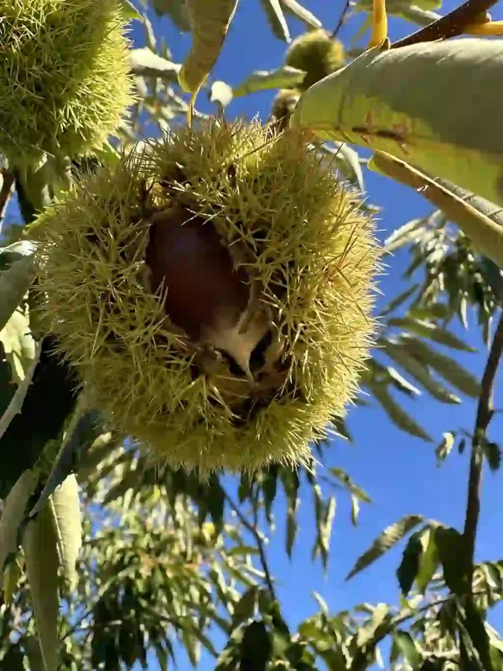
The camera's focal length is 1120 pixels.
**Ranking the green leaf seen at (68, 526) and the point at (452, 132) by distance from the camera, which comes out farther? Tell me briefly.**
The green leaf seen at (68, 526) is further away.

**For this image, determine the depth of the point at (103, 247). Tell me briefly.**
Roughly 19.0 inches.

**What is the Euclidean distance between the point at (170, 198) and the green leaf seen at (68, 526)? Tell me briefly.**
They're about 8.1 inches apart.

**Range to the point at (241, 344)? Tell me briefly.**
I'd estimate 19.2 inches.

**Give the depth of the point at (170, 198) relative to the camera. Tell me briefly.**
Around 19.5 inches.

